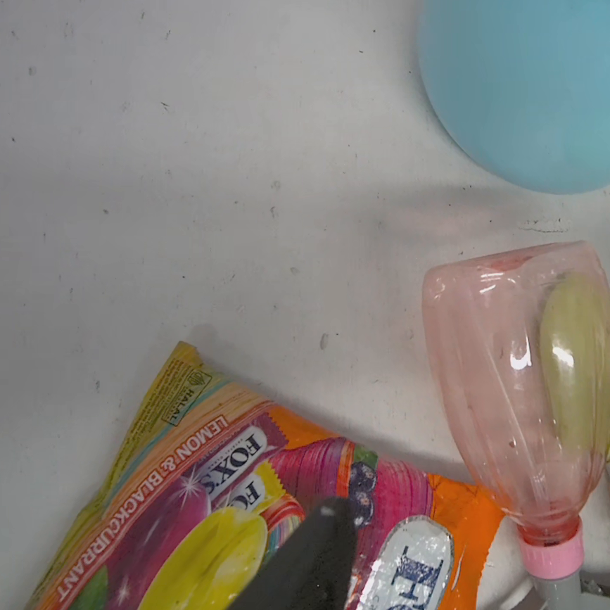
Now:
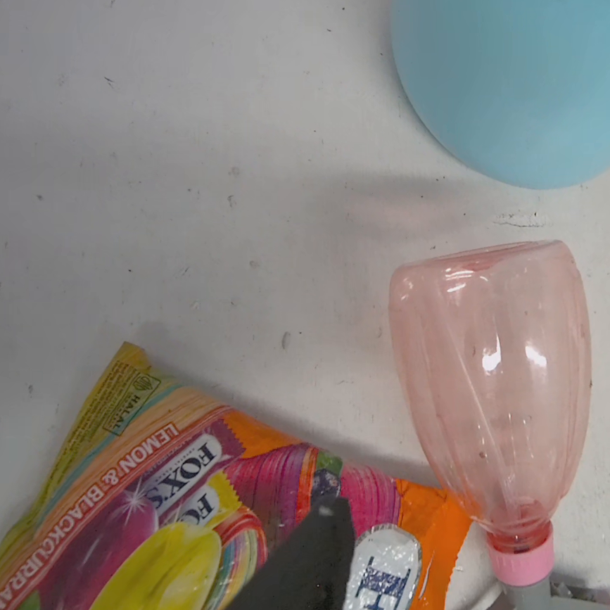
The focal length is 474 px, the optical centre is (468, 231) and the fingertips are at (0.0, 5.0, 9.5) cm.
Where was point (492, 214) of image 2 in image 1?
[518, 221]
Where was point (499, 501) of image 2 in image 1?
[529, 495]
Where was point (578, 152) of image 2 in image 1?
[599, 156]
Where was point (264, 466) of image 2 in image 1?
[306, 457]
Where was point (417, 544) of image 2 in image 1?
[449, 537]
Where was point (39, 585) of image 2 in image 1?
[106, 560]
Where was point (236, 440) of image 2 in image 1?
[279, 432]
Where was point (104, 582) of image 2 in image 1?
[163, 560]
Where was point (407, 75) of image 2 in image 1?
[434, 91]
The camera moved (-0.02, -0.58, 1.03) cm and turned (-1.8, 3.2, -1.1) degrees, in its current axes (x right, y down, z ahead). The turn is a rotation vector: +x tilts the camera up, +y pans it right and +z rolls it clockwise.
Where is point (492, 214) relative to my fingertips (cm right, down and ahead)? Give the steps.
Same point in image 1: (518, 221)
Lens distortion: small
Without the rotation = (518, 221) rotated by (1.8, -3.2, 1.1) degrees = (492, 207)
Disparity in y = 207 - 214 = -7 px, too small to triangulate
Depth by eye ≈ 29.1 cm
Right of the camera = (x - centre x) × depth / focal length = (492 - 468) × 29.1 / 474 = 1.5 cm
Down from the camera = (y - centre y) × depth / focal length = (214 - 231) × 29.1 / 474 = -1.0 cm
Offset = (right, down, depth) - fingertips = (1.5, -1.0, 29.1) - (0.0, 5.0, 9.5) = (1.5, -6.0, 19.6) cm
If I closed now, would that point be between the fingertips? no
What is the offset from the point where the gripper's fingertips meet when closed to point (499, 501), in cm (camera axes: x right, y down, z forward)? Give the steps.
Same point in image 1: (529, 495)
Lens distortion: small
Without the rotation = (529, 495) rotated by (1.8, -3.2, 1.1) degrees = (497, 475)
Disparity in y = 475 - 501 = -26 px
Pixels from centre = 475 - 231 = 244 px
Depth = (focal length × move down - pixels from centre × move ahead) / disparity = (474 × (-0.58) - 244 × 1.03) / (-26) = (-274.92 - 251.32) / (-26) = -526.24 / (-26) = 20.2 cm
Right of the camera ≈ 1.2 cm
Down from the camera ≈ 10.8 cm
Offset = (right, down, depth) - fingertips = (1.2, 10.8, 20.2) - (0.0, 5.0, 9.5) = (1.2, 5.8, 10.7) cm
If I closed now, would that point be between the fingertips? no
